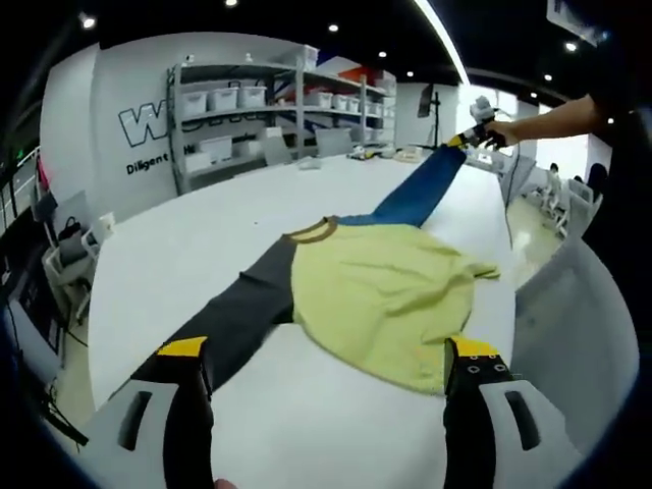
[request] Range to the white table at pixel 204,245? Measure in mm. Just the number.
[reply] 439
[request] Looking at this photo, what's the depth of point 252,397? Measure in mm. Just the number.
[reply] 173
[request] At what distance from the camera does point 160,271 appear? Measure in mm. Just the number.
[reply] 347
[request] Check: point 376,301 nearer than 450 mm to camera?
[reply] yes
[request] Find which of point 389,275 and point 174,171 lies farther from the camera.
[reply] point 174,171
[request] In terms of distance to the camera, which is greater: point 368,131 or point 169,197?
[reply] point 368,131
